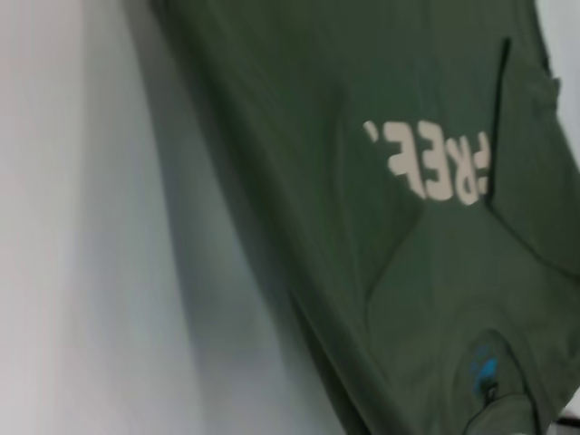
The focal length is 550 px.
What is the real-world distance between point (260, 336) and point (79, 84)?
0.400 ft

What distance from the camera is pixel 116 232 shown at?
0.637ft

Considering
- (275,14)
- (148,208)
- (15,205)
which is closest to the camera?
(15,205)

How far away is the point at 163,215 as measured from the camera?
0.21 metres

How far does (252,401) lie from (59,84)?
14.1 cm

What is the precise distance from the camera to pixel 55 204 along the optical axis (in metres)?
0.18

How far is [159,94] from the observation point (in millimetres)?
216

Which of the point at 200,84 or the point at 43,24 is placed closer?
the point at 43,24

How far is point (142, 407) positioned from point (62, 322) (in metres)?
0.04

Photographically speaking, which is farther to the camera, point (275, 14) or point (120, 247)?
point (275, 14)

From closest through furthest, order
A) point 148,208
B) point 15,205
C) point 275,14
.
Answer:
1. point 15,205
2. point 148,208
3. point 275,14

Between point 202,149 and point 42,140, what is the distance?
65 millimetres

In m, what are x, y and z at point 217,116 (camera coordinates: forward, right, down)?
(0.232, -0.028, -0.044)

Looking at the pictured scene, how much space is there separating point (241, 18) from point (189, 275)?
120 mm

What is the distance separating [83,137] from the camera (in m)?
0.19

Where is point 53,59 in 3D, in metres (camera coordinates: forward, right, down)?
(0.187, -0.077, -0.054)

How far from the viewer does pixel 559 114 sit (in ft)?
1.83

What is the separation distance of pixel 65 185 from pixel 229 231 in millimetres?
71

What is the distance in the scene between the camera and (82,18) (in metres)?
0.20

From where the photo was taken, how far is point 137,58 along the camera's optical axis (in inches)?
8.31

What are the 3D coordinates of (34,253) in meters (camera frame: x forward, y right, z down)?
(0.173, -0.077, 0.010)

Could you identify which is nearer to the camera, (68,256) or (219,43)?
(68,256)

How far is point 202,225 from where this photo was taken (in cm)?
22.2
